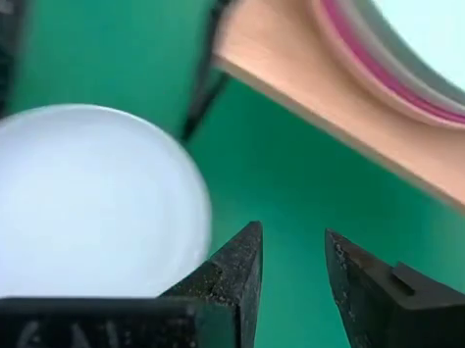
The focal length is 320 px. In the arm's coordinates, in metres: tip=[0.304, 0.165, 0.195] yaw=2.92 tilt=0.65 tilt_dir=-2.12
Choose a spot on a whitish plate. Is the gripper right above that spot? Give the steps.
Whitish plate: pixel (62, 216)
Where the gripper would land: (219, 250)
Gap right in the picture ≈ -0.132 m
Gap up in the picture ≈ 0.027 m
Picture right, in the arm's axes = (cos(yaw), sin(yaw)) = (cos(2.92), sin(2.92)) = (-0.976, 0.220)
Picture up, in the arm's axes = (-sin(yaw), cos(yaw)) = (-0.220, -0.976)
Move = gap right * picture right + gap up * picture up = -0.132 * (-0.976, 0.220) + 0.027 * (-0.220, -0.976) = (0.123, -0.055) m
Goal = tip + move = (0.304, 0.165) + (0.123, -0.055) = (0.427, 0.110) m
Length of the move = sqrt(0.123^2 + (-0.055)^2) = 0.135 m
Lined up (within 0.02 m)? 0.135 >= 0.02, so no
